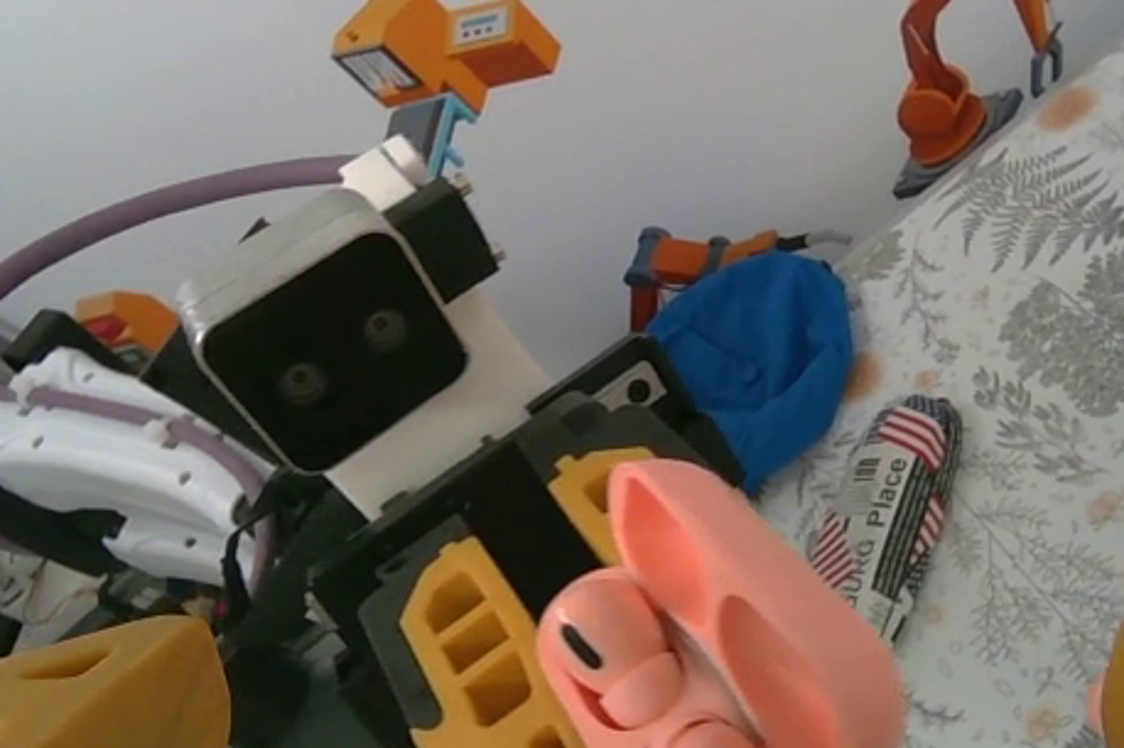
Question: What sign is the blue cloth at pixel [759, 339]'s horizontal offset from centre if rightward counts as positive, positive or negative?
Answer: positive

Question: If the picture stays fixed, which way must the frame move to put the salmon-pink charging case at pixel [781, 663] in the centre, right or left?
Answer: right

